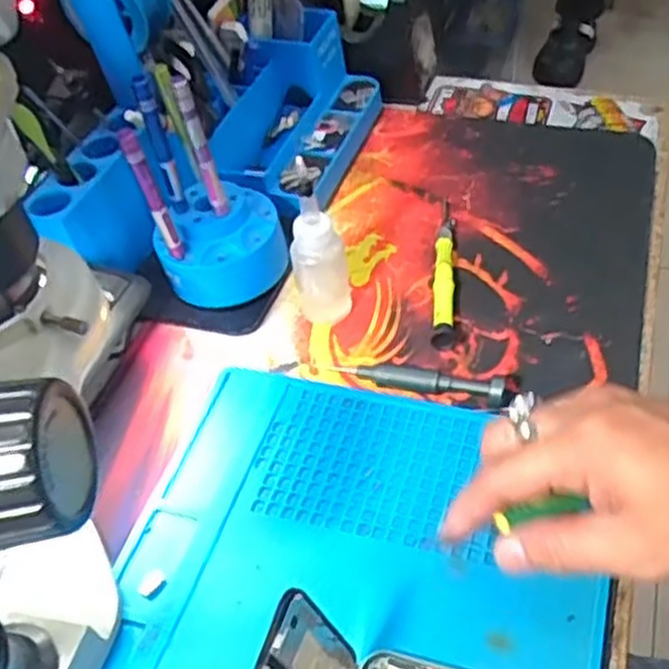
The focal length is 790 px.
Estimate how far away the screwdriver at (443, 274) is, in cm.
50.2
